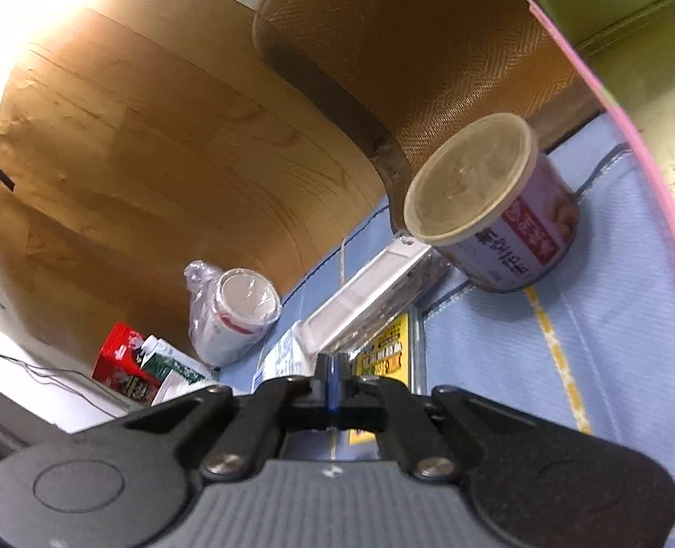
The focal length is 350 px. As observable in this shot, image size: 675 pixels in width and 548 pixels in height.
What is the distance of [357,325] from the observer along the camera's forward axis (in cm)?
21.9

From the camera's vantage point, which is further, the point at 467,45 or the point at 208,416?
the point at 467,45

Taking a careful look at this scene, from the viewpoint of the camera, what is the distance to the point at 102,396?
735 mm

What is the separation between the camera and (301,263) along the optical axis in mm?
451

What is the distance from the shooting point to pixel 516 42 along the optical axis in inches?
10.13

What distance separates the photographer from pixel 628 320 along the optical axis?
0.11m

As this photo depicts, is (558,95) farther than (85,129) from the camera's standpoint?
No

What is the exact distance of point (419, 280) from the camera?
0.22 m

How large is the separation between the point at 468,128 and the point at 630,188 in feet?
0.33

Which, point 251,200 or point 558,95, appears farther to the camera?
point 251,200

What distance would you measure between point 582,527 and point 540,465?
0.02m

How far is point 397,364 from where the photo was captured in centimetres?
19.9

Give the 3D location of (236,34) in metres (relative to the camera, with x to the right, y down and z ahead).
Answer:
(-0.108, -0.260, 0.312)

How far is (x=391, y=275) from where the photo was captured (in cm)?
21.9

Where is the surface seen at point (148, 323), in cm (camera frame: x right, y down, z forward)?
(-33.9, 8.8, 57.0)

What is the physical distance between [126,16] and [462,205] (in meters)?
0.41

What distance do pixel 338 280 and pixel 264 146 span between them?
0.618 ft

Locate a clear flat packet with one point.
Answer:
[378, 286]
